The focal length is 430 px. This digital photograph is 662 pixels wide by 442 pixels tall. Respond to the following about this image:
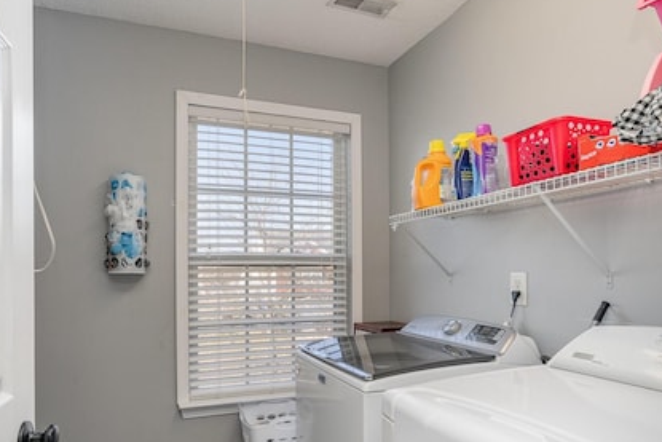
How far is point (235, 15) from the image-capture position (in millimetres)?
2225

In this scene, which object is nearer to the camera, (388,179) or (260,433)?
(260,433)

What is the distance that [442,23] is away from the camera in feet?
7.60

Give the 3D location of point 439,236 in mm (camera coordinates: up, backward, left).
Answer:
(-94, -2230, -554)

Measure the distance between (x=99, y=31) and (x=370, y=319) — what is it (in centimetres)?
213

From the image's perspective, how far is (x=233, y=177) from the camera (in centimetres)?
240

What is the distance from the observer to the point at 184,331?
2.16 metres

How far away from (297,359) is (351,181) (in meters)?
1.26

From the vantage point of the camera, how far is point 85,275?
6.63 feet

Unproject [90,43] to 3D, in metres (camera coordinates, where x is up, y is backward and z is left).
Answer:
(0.87, -2.17, 1.20)

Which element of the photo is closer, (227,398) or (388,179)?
(227,398)

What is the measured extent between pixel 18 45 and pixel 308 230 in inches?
69.9

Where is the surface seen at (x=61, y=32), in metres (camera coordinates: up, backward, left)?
(0.90, -2.12, 1.32)

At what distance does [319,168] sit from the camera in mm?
2624

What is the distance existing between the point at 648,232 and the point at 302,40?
1892 mm

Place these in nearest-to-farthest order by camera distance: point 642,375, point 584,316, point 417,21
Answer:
point 642,375, point 584,316, point 417,21

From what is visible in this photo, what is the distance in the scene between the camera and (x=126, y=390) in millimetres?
2036

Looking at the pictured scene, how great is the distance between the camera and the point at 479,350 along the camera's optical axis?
60.4 inches

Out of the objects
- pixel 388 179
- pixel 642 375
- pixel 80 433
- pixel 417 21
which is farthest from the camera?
pixel 388 179

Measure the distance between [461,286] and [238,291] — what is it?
1185mm

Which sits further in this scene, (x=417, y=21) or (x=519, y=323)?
(x=417, y=21)

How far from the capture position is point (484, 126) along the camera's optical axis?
1.69m

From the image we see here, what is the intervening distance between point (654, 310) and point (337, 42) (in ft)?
6.47
